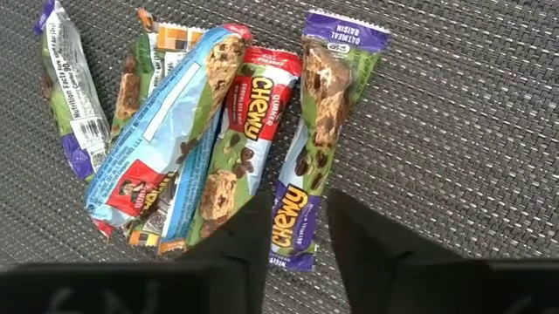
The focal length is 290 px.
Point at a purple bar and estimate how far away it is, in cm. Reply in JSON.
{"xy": [316, 131], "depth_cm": 13.0}
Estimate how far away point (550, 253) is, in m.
0.131
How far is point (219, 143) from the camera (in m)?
0.154
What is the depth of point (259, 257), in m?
0.076
